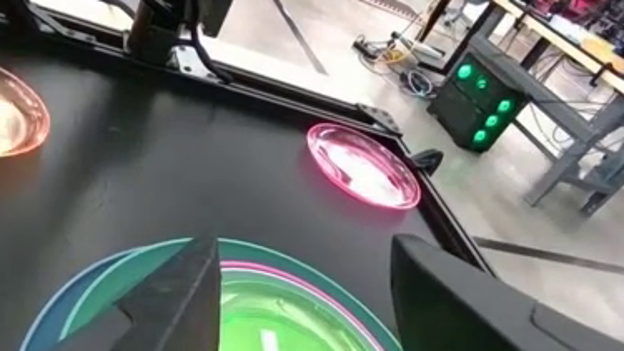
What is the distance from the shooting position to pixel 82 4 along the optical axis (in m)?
0.624

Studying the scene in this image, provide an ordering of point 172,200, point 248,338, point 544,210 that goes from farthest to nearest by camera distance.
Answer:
point 544,210 → point 172,200 → point 248,338

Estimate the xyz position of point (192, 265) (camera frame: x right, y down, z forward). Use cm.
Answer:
(-2.0, 1.5, 8.6)

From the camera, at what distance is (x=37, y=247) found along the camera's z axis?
1.153ft

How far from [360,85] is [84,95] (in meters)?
2.792

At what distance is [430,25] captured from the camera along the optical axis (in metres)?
4.024

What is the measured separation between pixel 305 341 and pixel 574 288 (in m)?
2.498

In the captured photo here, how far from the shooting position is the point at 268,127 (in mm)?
646

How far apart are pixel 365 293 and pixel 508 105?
2.869 m

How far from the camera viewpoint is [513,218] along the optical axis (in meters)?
2.806

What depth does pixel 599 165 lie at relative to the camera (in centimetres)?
315.4

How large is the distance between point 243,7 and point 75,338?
3.382 meters

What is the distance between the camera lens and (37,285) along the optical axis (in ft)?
1.082

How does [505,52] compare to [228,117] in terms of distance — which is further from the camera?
[505,52]

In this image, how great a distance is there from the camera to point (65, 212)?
387 mm

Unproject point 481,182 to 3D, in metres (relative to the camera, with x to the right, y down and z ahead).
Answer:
(0.886, 0.034, 2.988)

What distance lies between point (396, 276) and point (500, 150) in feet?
11.832

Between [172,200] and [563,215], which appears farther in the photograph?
[563,215]

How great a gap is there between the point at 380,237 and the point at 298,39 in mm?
2877

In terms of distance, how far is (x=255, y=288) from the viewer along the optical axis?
1.288ft

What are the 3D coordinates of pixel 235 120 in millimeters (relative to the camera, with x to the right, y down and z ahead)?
(-90, -64, 621)

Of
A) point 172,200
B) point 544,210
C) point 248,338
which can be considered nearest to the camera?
point 248,338

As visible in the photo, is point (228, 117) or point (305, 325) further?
point (228, 117)
